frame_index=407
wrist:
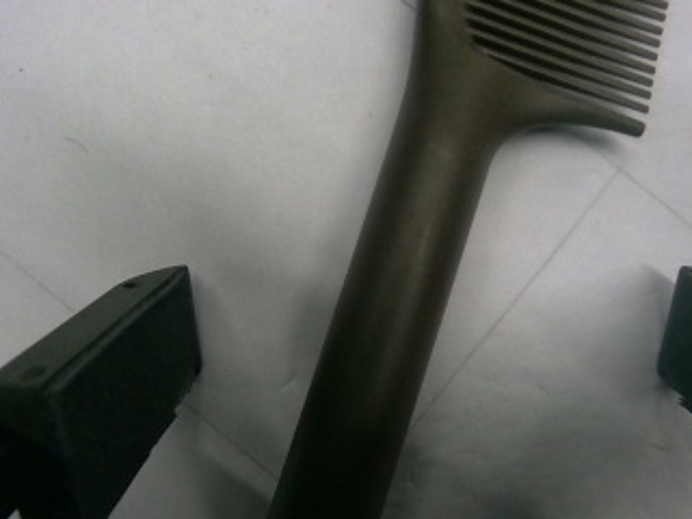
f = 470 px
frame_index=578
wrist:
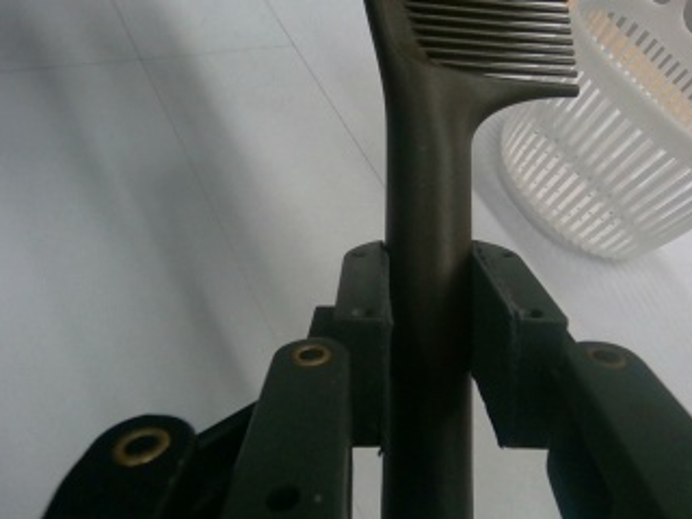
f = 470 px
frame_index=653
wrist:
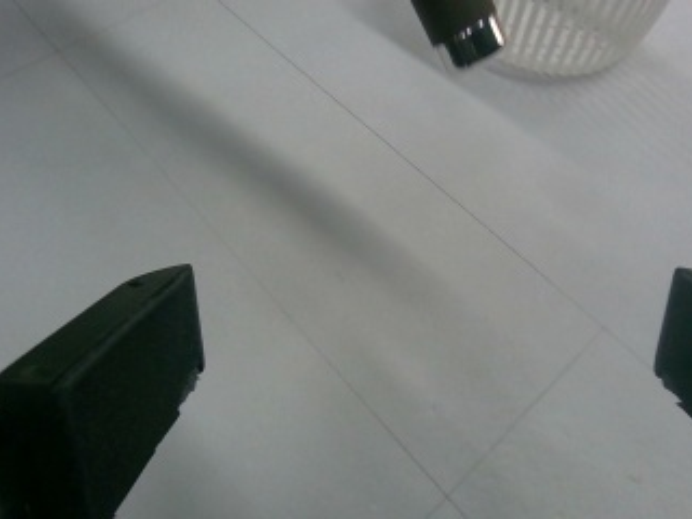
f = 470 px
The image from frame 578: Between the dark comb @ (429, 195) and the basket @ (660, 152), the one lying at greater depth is the basket.
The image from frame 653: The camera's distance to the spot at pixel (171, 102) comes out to 10in.
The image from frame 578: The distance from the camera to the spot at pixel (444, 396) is 3in.
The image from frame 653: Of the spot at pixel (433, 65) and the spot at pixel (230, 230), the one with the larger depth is the spot at pixel (433, 65).
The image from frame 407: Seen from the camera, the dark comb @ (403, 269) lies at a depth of 3in.
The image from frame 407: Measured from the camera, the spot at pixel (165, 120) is 4in away.
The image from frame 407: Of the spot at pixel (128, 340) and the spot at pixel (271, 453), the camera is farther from the spot at pixel (271, 453).
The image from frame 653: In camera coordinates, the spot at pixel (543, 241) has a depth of 8in.
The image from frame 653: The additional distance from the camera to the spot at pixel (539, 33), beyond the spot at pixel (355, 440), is 2in.
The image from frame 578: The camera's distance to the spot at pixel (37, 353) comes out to 7in.
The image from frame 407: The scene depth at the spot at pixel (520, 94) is 3in.
